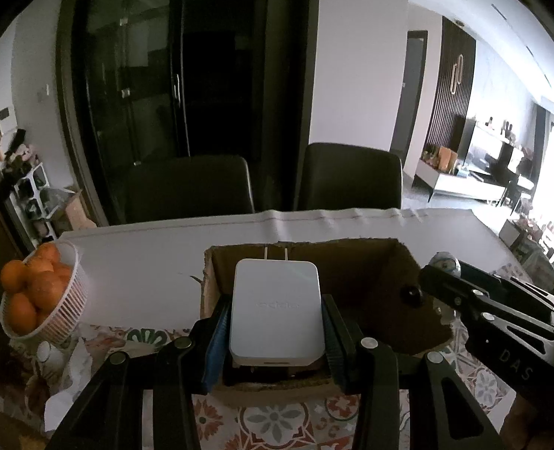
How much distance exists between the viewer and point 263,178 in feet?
5.329

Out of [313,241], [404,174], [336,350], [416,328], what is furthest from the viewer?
[404,174]

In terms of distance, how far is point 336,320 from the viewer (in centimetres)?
8.9

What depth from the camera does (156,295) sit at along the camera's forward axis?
348mm

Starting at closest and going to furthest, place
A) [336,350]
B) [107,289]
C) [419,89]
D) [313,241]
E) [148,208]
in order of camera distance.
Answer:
[336,350] < [107,289] < [313,241] < [148,208] < [419,89]

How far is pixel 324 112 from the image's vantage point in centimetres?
119.1

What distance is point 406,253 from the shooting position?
0.244m

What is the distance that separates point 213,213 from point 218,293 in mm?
363

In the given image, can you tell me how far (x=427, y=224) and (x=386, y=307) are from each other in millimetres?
422

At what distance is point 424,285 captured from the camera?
0.408ft

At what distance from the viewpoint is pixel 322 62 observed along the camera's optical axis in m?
1.000

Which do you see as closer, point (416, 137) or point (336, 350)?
point (336, 350)

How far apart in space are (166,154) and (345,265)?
139.3 cm

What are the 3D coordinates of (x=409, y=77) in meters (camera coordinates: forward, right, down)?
(2.180, 1.724, -1.988)

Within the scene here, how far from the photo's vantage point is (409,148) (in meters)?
2.497

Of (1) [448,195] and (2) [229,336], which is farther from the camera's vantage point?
(1) [448,195]

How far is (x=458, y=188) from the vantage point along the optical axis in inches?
83.87

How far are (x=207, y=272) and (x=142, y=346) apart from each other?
0.172 metres

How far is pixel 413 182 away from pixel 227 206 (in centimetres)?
273.1

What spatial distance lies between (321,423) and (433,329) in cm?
17.8

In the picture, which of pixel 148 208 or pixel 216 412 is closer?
pixel 216 412

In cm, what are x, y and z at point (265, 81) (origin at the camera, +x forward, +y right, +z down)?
(121.6, -6.9, -89.0)

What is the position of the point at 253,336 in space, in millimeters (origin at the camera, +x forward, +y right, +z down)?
(91, -10, 49)
